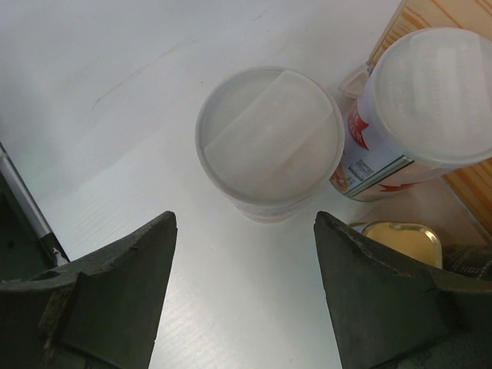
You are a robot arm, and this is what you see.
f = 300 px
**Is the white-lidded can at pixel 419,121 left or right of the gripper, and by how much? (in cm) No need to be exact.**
Roughly 8 cm to the right.

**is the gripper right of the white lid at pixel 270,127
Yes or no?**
no

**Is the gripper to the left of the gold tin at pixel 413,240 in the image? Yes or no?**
yes

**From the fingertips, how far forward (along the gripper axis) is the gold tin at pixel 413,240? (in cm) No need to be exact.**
Around 1 cm to go.

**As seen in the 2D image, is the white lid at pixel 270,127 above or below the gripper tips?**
The white lid at pixel 270,127 appears above the gripper tips in the 2D image.

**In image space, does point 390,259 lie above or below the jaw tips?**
In the frame, point 390,259 is below the jaw tips.

